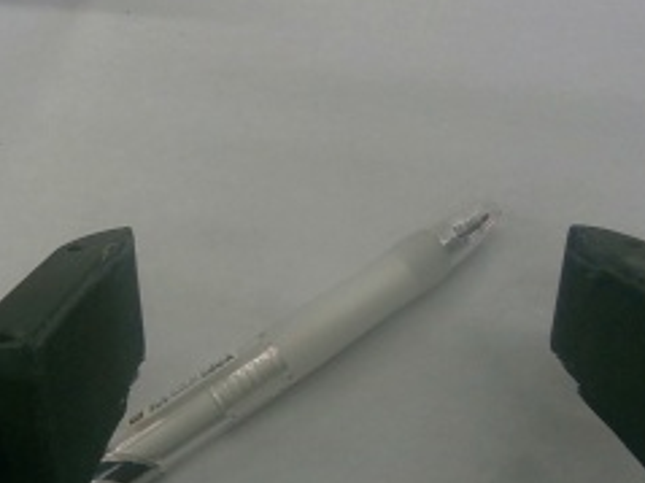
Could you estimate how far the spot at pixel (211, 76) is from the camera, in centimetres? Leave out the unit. 15.5
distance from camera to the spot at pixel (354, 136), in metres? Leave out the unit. 0.143
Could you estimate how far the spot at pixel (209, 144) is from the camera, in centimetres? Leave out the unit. 14.5
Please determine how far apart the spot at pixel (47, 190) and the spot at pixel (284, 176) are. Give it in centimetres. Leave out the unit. 5.8
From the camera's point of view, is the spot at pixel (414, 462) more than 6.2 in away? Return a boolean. false
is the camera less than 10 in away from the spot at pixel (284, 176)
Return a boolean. true
